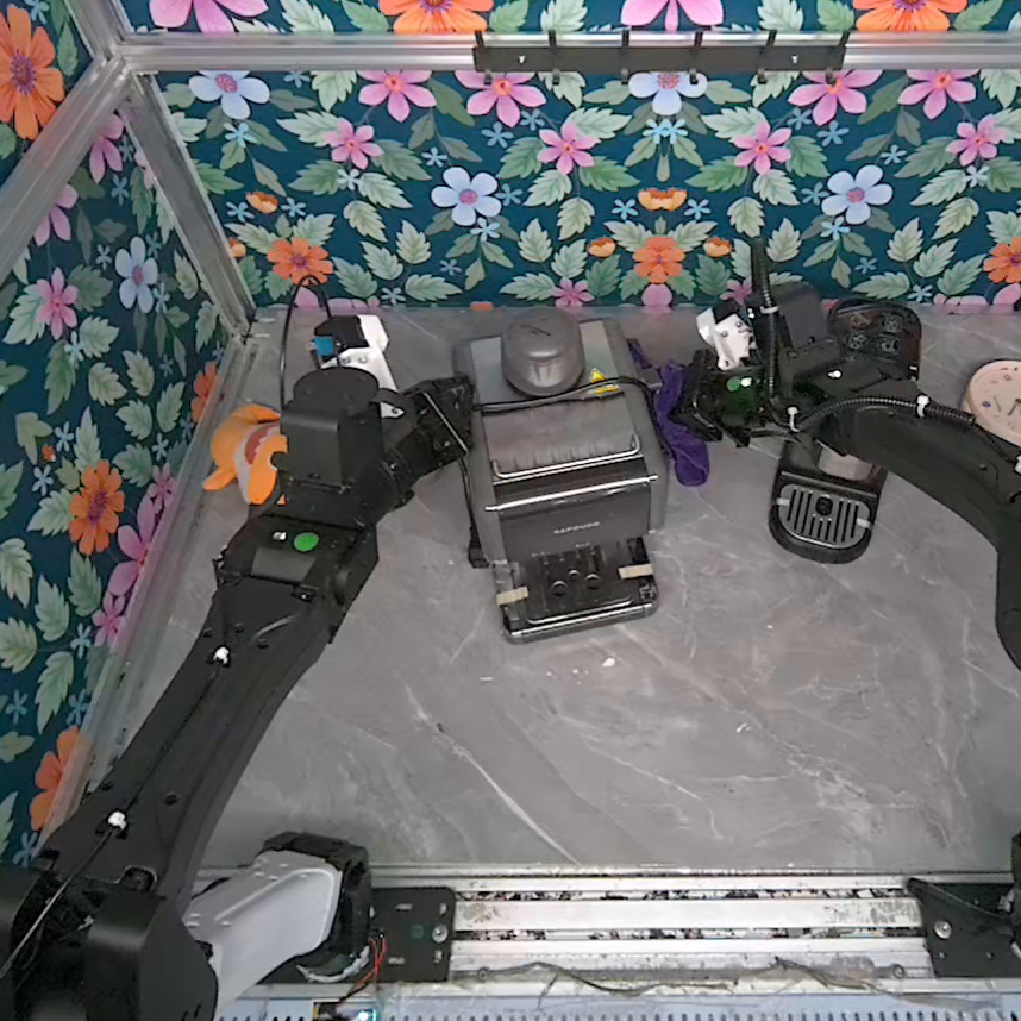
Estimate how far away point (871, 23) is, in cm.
94.1
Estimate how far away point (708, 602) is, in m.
0.953
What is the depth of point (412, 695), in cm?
89.2
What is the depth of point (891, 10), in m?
0.934
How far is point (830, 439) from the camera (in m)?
0.716
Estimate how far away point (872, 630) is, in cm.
93.6
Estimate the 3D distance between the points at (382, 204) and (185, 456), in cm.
41.8
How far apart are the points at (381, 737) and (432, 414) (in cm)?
38.2
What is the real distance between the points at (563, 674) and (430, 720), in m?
0.140
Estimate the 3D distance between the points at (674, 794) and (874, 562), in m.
0.339
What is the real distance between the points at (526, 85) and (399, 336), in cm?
39.8
